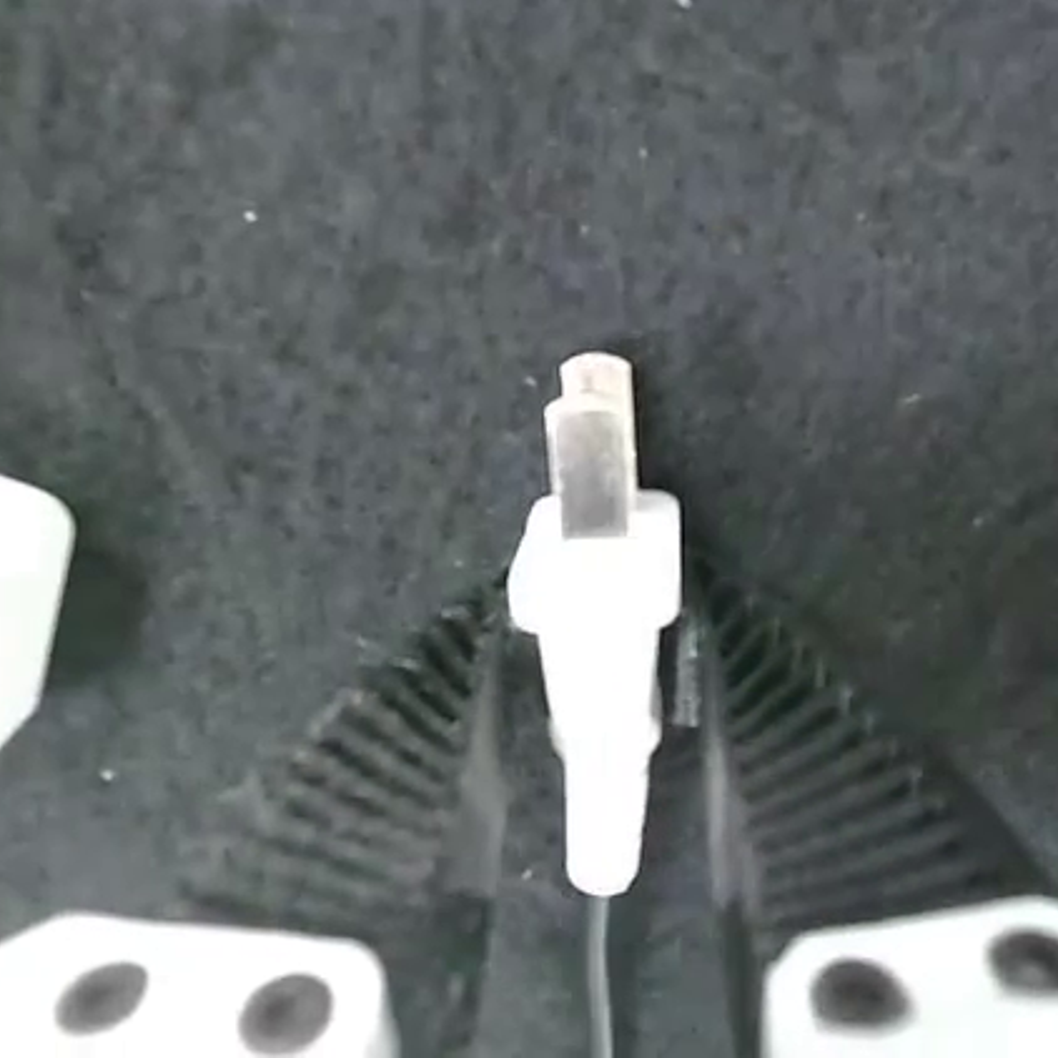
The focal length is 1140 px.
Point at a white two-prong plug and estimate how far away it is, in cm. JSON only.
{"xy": [592, 582], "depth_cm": 10.1}
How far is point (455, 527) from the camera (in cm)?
11.6
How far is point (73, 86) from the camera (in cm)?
10.2
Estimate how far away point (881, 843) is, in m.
0.09
